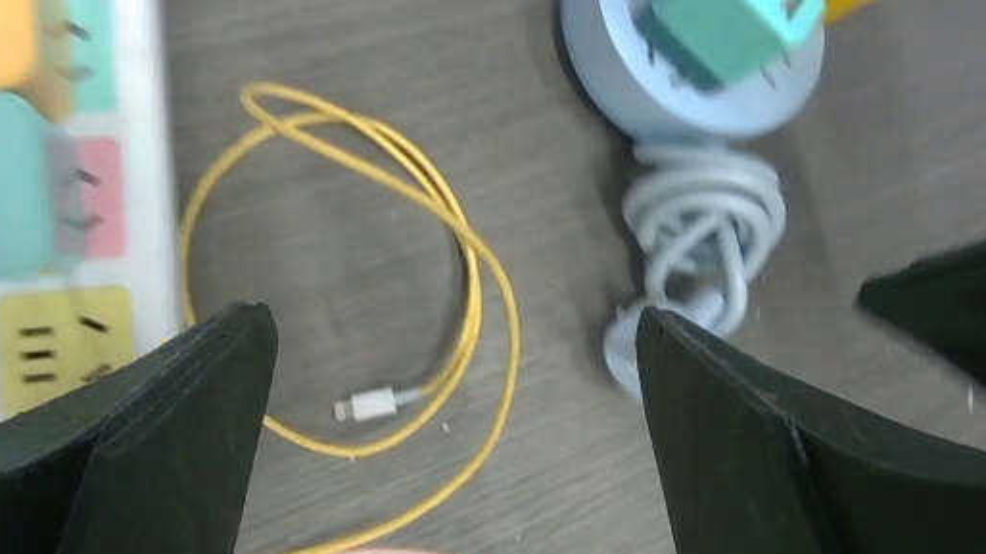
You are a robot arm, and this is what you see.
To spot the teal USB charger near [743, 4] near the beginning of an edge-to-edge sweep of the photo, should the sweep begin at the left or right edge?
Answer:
right
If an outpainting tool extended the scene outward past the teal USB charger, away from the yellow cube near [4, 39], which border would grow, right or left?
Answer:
right
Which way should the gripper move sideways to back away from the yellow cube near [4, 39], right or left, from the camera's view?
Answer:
right
